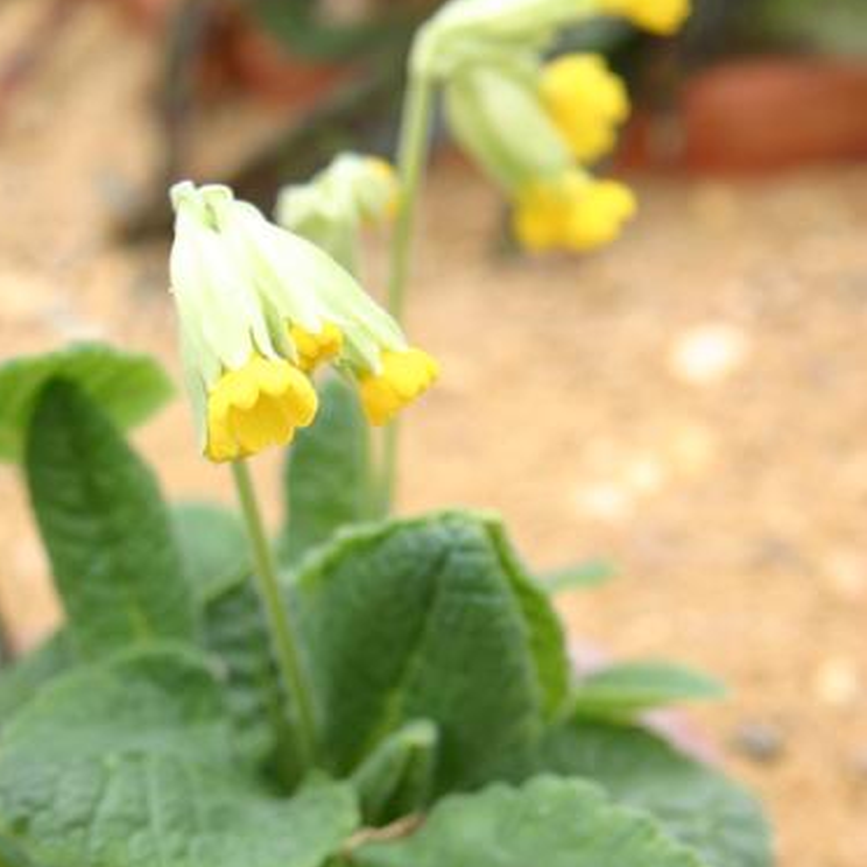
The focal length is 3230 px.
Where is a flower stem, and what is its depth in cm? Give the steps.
Pixel: (406, 231)
Edges: (388, 506), (420, 73)
Size in the image = √((420 − 388)² + (506 − 73)²) = 434 px
Physical size ≈ 5.3 cm
Distance from the camera = focal length × physical size / size in the image = 3230 × 5.3 / 434 = 39.4 cm
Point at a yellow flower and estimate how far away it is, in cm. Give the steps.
Pixel: (572, 213)
Edges: (513, 217), (635, 206)
Size in the image = √((635 − 513)² + (217 − 206)²) = 122 px
Physical size ≈ 1.6 cm
Distance from the camera = focal length × physical size / size in the image = 3230 × 1.6 / 122 = 42.4 cm
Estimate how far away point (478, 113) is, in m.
0.41
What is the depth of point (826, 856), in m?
0.46
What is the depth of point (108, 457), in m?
0.39
